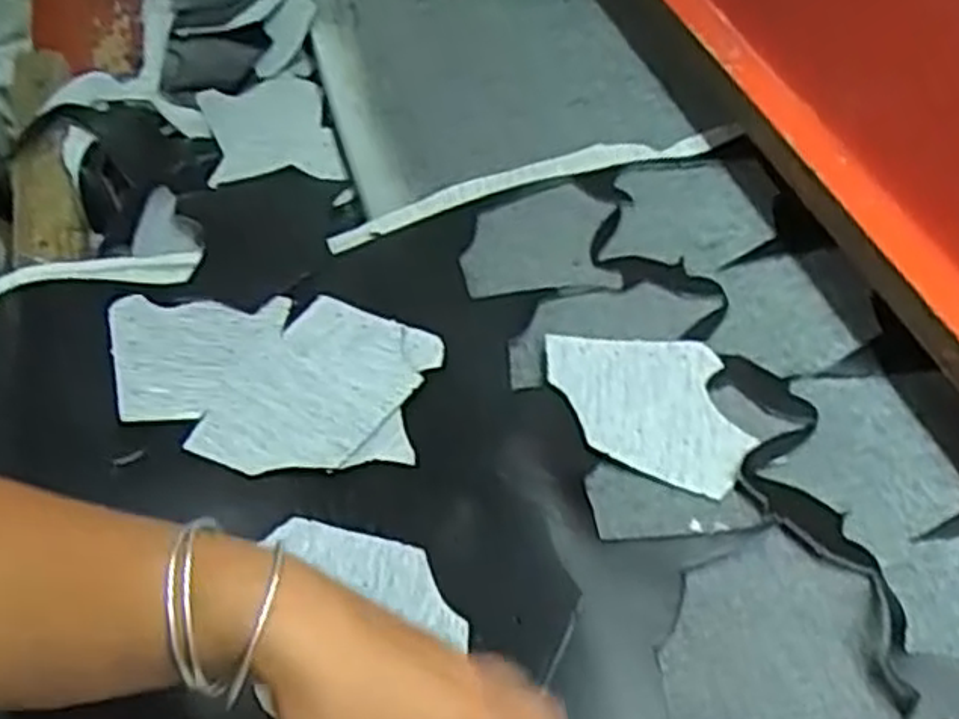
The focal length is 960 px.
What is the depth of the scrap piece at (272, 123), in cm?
75.8
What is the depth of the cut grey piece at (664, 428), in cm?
55.3
